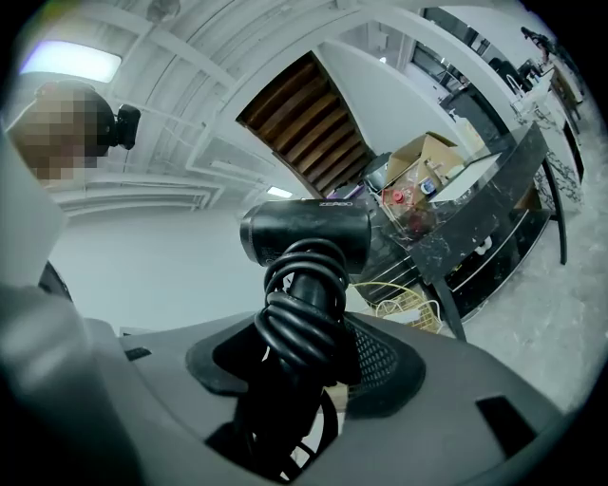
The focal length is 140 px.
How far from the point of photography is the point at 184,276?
1.31m

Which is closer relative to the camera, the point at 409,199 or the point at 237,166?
the point at 409,199

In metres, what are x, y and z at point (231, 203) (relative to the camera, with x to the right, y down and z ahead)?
(-1.454, -0.789, 2.654)

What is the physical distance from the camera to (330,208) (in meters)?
0.12

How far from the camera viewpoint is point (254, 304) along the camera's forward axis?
1.80 metres

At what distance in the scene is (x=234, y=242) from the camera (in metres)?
2.18

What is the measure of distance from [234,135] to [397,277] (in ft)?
7.51

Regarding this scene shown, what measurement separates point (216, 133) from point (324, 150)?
5.117 ft

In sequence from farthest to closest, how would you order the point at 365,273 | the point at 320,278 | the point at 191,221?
the point at 191,221 > the point at 365,273 > the point at 320,278

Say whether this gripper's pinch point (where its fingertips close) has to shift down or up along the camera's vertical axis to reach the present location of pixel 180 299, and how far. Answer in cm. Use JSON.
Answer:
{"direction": "down", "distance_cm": 53.3}

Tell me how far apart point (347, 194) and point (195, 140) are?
186.5 centimetres

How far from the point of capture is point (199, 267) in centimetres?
151.7

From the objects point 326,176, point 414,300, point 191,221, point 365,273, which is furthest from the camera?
point 326,176

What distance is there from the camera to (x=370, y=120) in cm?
152.9

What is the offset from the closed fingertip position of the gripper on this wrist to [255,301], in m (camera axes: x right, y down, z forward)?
(-0.663, 0.759, 1.736)

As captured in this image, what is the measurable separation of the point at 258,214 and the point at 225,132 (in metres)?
1.93

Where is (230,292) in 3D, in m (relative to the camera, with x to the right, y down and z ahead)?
(-0.929, 0.638, 1.650)

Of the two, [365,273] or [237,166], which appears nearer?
[365,273]

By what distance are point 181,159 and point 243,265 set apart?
5.314ft

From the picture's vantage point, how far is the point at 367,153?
2275 mm

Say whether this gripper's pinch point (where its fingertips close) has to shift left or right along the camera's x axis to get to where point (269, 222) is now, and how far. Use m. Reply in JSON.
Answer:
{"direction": "left", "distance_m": 0.024}

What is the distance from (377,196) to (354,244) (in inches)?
39.99

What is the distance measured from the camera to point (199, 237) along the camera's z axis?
1.71m

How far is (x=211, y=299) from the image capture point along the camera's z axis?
1.42m

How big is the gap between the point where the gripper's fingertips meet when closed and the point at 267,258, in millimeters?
53

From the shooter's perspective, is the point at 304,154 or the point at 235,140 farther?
the point at 304,154

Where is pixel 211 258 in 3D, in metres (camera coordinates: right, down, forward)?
(-1.224, 0.213, 1.707)
